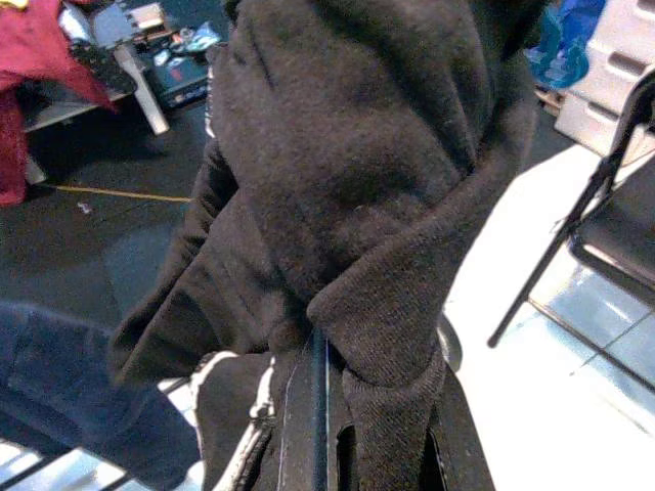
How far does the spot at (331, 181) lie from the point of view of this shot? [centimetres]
The spot at (331, 181) sits 7.6 cm from the camera.
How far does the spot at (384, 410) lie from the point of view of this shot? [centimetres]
The spot at (384, 410) sits 6.6 cm from the camera.
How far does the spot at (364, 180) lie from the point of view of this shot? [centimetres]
The spot at (364, 180) sits 7.4 cm from the camera.
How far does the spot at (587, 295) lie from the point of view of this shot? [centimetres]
The spot at (587, 295) sits 94.7 cm from the camera.
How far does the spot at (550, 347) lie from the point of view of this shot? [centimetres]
The spot at (550, 347) sits 88.9 cm from the camera.
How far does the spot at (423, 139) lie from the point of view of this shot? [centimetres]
The spot at (423, 139) sits 7.5 cm from the camera.
